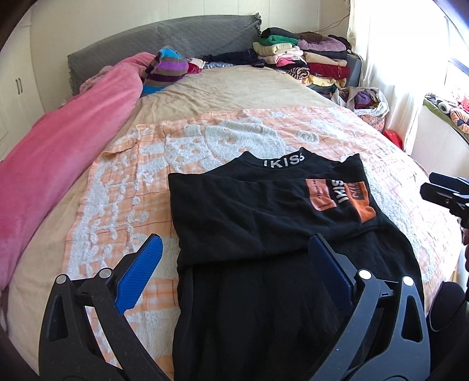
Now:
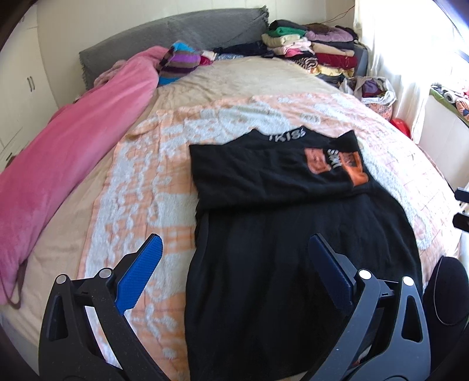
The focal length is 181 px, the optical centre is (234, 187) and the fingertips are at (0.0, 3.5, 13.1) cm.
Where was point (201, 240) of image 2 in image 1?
[185, 301]
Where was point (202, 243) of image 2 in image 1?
[187, 305]
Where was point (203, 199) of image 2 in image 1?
[185, 250]
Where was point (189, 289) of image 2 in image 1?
[177, 357]
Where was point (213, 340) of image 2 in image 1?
out of view
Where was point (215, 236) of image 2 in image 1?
[202, 298]
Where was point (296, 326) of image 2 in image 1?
out of view
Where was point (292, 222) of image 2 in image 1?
[293, 277]
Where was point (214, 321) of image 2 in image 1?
out of view
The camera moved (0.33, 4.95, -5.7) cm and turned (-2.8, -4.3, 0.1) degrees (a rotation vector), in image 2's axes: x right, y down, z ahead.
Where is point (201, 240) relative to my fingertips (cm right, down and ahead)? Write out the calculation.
Same point in image 1: (185, 301)
Lens distortion: too large to triangulate
Depth by eye ≈ 23.1 cm
Right of the camera ≈ -4.4 cm
Down from the camera ≈ 7.1 cm
From the fingertips = (right, down, depth) − fingertips = (-4.4, 7.1, 23.1) − (0.0, 3.5, 13.1) = (-4.4, 3.6, 10.0) cm
Between the fingers? no
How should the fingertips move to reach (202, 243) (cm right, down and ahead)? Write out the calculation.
Same point in image 1: (187, 305)
Lens distortion: too large to triangulate
Depth by eye ≈ 22.8 cm
Right of the camera ≈ -4.2 cm
Down from the camera ≈ 7.5 cm
From the fingertips = (right, down, depth) − fingertips = (-4.2, 7.5, 22.8) − (0.0, 3.5, 13.1) = (-4.2, 4.0, 9.7) cm
Between the fingers? no
